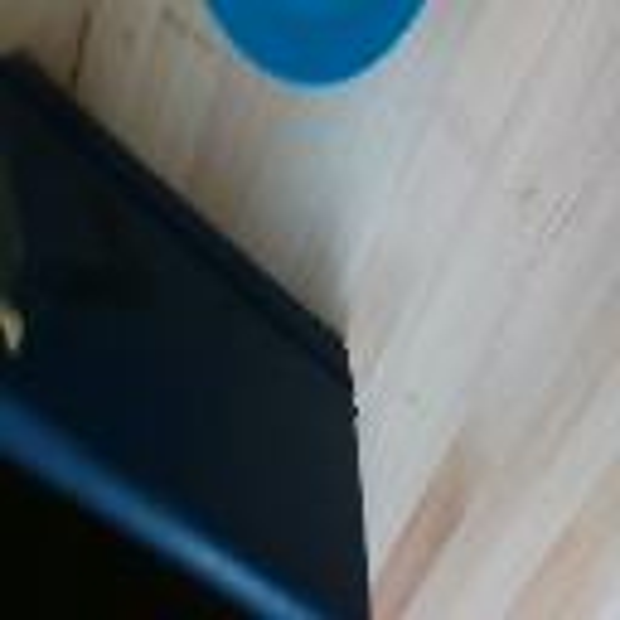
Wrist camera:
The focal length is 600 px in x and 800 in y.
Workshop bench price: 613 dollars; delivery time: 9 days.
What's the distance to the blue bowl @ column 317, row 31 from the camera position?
0.308 m

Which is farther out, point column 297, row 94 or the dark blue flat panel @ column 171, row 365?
point column 297, row 94

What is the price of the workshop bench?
The workshop bench costs 613 dollars.

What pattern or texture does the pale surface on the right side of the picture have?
It has a striped wood grain made of narrow light-coloured strips.

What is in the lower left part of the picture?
It is a dark, flat-sided object with a navy or black look and a bluish edge.

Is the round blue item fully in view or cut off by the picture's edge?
Cut off by the edge

